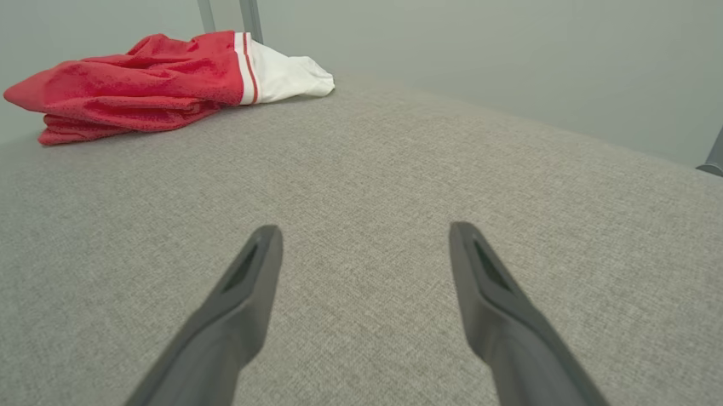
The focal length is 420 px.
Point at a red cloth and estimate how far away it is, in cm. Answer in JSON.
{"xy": [146, 90], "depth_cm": 36.2}
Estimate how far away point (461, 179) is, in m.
0.28
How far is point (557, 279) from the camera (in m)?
0.20
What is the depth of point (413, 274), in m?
0.21
